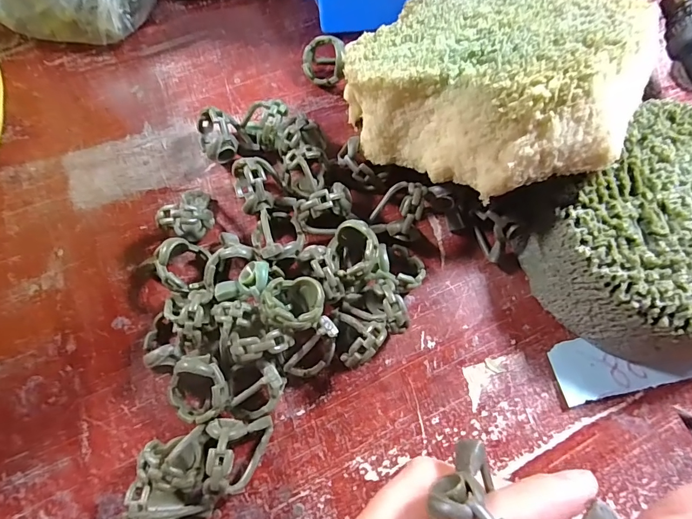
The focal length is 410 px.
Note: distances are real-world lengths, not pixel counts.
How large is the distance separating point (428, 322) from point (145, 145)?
0.564 ft

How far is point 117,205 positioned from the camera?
0.204 m

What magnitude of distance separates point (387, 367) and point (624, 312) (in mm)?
96

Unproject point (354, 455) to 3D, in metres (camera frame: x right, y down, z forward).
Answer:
(0.004, 0.082, 0.171)

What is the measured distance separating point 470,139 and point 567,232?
54 mm

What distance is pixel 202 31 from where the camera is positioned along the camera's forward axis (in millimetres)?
239

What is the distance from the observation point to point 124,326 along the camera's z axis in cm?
18.6

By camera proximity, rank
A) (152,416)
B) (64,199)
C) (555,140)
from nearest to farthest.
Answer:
1. (555,140)
2. (152,416)
3. (64,199)

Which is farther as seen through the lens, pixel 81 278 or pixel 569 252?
pixel 81 278

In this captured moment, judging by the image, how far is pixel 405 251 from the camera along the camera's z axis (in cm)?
19.2

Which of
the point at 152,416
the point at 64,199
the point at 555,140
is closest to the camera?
the point at 555,140

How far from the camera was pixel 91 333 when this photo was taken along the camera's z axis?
185mm

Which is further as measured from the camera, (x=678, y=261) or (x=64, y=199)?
(x=64, y=199)

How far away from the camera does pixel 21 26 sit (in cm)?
21.7

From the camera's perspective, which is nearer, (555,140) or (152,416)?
(555,140)

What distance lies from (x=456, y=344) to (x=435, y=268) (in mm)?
37

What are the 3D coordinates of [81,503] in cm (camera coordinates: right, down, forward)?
(-10.6, 9.8, 16.4)

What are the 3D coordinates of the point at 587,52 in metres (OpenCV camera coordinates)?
(0.081, -0.070, 0.137)

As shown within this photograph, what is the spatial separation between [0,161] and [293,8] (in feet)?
0.592

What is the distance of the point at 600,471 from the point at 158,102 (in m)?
0.277

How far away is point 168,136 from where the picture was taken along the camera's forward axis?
0.711ft

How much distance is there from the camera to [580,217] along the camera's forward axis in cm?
15.9

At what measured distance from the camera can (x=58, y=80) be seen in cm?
22.8
